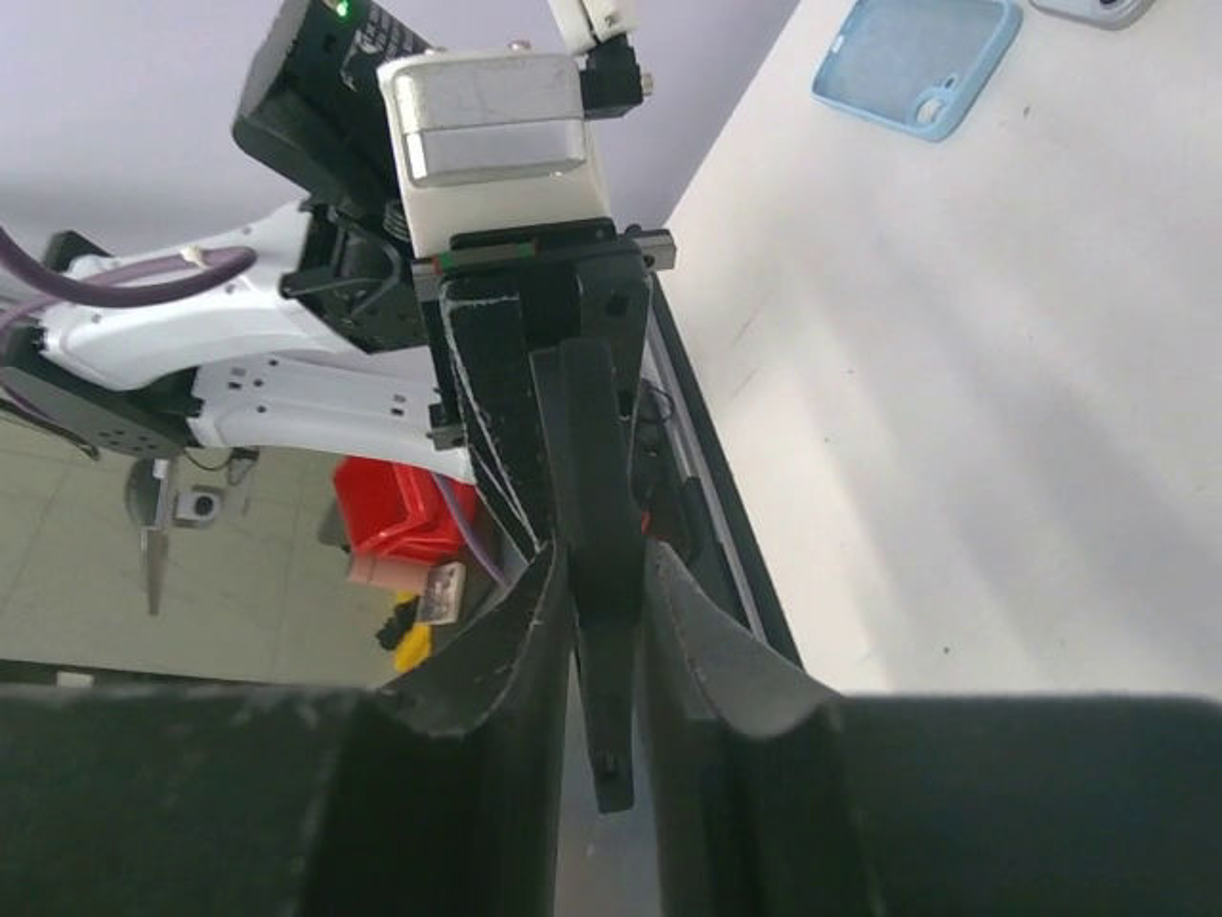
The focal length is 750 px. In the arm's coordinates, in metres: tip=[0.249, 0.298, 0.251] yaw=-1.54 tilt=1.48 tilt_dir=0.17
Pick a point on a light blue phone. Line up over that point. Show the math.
Light blue phone: pixel (909, 65)
Going straight down, the gripper lands at: (1205, 691)
Gap right in the picture: about -0.022 m
Gap up in the picture: about 0.386 m
Picture right, in the arm's axes = (cos(yaw), sin(yaw)) = (cos(-1.54), sin(-1.54)) = (0.031, -1.000)
Picture up, in the arm's axes = (-sin(yaw), cos(yaw)) = (1.000, 0.031)
Move = gap right * picture right + gap up * picture up = -0.022 * (0.031, -1.000) + 0.386 * (1.000, 0.031) = (0.385, 0.034) m
Target = tip + move = (0.249, 0.298) + (0.385, 0.034) = (0.634, 0.332) m
Length of the move = sqrt(0.385^2 + 0.034^2) = 0.386 m
Lined up already (within 0.02 m)? 0.386 >= 0.02, so no
